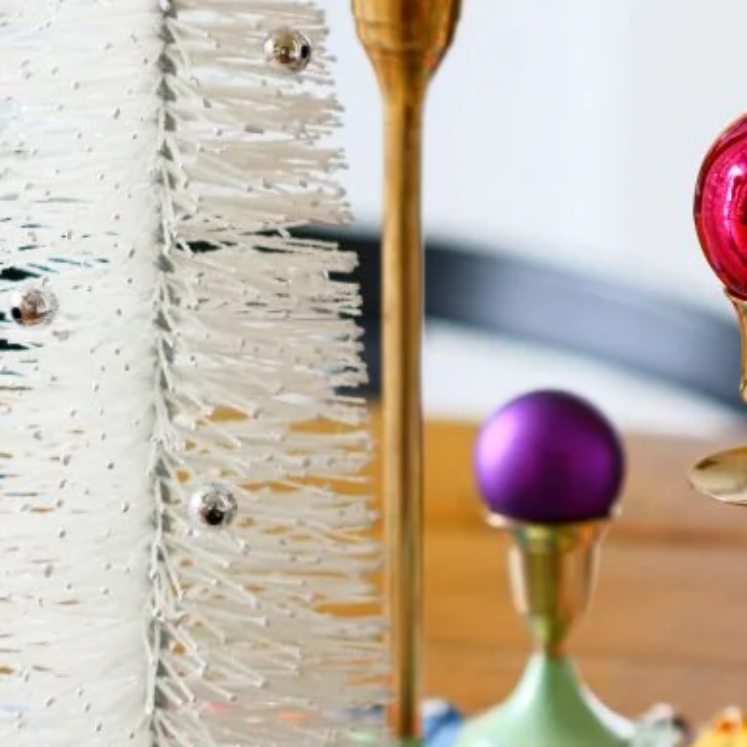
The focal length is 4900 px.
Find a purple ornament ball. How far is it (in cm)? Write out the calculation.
Position in the image: (549, 460)
Opposite edges: (473, 448), (624, 471)
Apparent size = sqrt((624 - 473)^2 + (471 - 448)^2) = 153 px
Actual size: about 3.6 cm
Depth = focal length * actual size / apparent size = 4900 * 3.6 / 153 = 115.3 cm
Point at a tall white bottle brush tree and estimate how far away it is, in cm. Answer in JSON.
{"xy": [157, 267], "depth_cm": 104.5}
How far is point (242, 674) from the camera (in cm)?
104.8
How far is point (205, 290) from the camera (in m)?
1.04
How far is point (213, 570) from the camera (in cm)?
104.6
